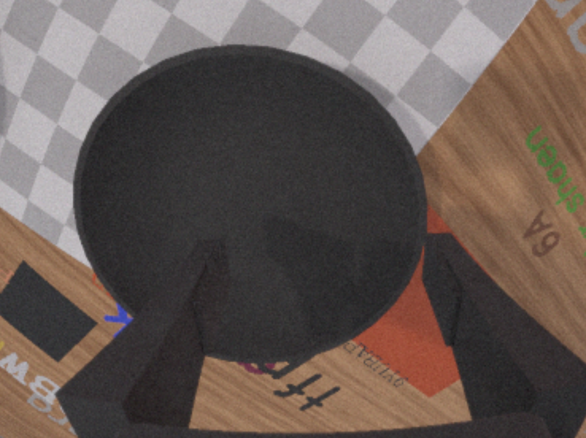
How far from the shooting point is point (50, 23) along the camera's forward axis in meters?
0.143

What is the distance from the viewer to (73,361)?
0.753ft

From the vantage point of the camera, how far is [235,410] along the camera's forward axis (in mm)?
242

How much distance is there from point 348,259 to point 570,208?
10.7 centimetres

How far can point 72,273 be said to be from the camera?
0.654 feet

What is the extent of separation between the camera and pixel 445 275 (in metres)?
0.111

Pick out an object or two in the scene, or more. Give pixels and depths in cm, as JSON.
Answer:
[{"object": "bowl", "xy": [258, 186], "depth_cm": 17.0}]

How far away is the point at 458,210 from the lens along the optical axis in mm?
179

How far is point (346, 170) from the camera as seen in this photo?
0.163 meters

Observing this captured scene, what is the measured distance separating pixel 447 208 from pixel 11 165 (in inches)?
7.52

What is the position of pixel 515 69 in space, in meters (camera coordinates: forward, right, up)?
(0.150, 0.086, 0.057)

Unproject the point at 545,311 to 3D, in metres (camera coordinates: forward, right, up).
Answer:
(0.207, 0.132, -0.052)

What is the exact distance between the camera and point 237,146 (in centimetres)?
16.2
